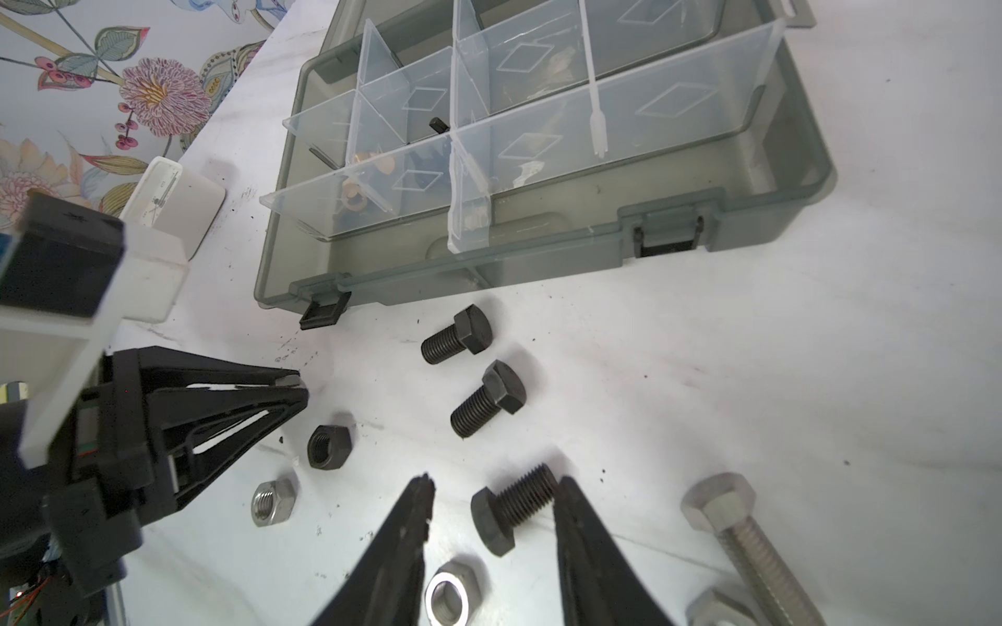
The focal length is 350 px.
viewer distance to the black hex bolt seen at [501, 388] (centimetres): 17
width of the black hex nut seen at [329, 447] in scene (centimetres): 3
